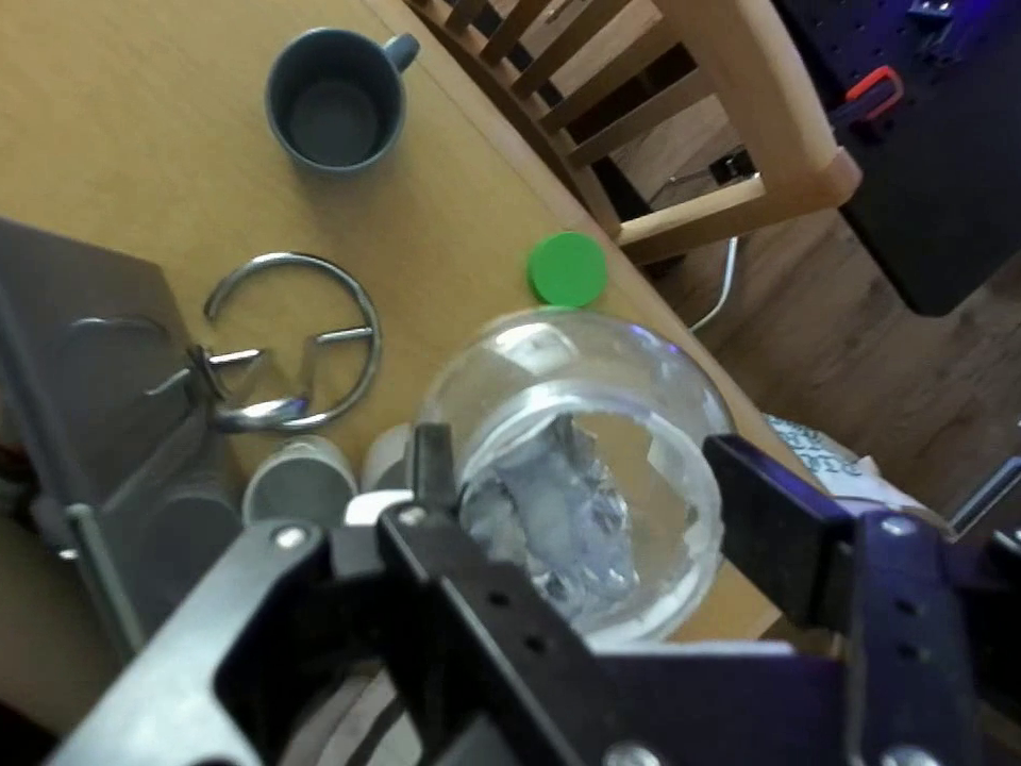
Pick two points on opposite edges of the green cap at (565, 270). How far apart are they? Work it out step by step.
True span ≈ 6.3 cm
Endpoints: (525, 270), (606, 270)
Span in the image = 606 - 525 = 81 px
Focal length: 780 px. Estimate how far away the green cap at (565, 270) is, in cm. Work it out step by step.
Distance from the camera = focal length * true span / span in the image = 780 * 6.3 / 81 = 60.7 cm
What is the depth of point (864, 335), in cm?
152.3
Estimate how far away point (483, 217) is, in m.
0.600
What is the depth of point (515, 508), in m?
0.167
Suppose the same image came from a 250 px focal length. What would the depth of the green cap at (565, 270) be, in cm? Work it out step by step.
Distance from the camera = focal length * true span / span in the image = 250 * 6.3 / 81 = 19.4 cm
